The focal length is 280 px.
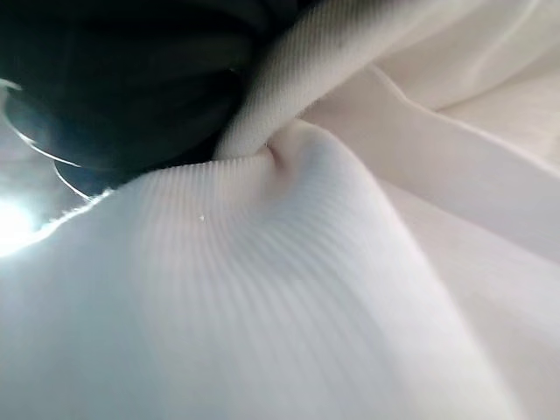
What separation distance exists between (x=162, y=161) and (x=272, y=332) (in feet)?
0.148

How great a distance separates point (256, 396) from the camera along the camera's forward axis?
4.8 centimetres

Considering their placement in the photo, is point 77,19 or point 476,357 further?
point 476,357

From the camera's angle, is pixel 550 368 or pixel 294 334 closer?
pixel 294 334

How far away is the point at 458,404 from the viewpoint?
56mm

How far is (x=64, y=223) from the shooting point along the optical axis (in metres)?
0.060

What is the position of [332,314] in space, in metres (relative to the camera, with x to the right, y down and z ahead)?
(0.013, 0.018, 0.055)

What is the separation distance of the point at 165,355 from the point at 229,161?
44mm

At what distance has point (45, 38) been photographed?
0.041 meters

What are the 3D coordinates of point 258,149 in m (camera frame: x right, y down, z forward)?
(-0.002, -0.019, 0.070)

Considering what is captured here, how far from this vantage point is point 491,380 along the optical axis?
6.4 centimetres

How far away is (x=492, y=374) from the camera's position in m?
0.065

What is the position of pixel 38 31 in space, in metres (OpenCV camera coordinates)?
(-0.034, -0.028, 0.040)

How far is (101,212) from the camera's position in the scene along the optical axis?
0.060 metres

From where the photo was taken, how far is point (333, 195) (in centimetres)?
6.5

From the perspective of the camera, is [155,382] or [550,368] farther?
[550,368]

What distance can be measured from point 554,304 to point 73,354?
0.414 feet

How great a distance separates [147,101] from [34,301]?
4.4 centimetres

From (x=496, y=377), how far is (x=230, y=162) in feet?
0.273

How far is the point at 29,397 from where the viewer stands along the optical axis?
0.158 ft
